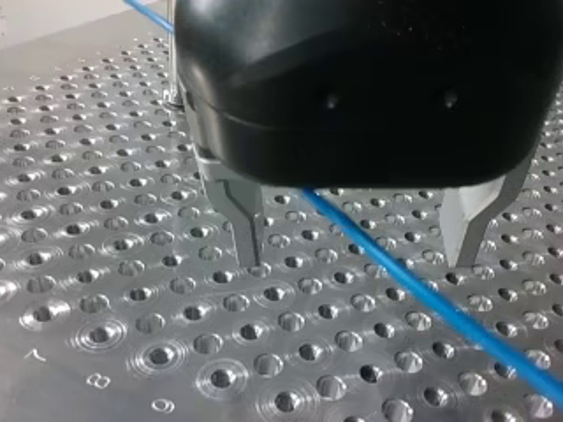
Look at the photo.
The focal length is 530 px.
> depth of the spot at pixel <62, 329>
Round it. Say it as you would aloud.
Seventeen centimetres.
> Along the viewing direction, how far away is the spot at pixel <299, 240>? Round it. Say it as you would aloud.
Twenty-two centimetres.
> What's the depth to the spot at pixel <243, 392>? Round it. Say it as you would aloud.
Fifteen centimetres.
